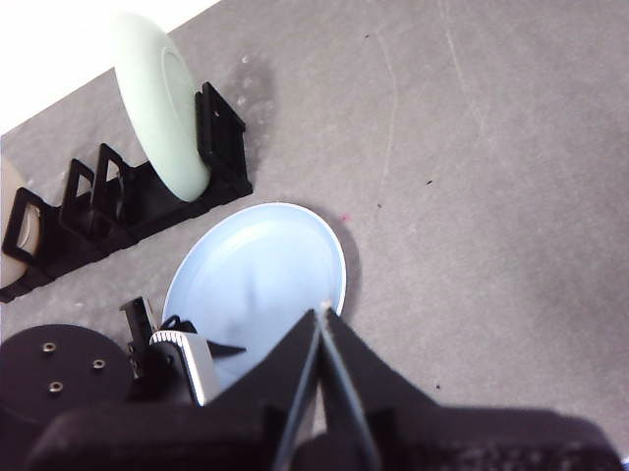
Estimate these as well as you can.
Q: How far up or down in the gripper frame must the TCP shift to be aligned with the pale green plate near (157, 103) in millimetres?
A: 38mm up
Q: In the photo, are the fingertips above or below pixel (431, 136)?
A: below
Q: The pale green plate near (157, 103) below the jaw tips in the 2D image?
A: no
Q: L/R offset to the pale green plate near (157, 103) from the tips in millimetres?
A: 145mm to the left
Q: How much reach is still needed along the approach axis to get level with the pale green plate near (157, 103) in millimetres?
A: 294mm
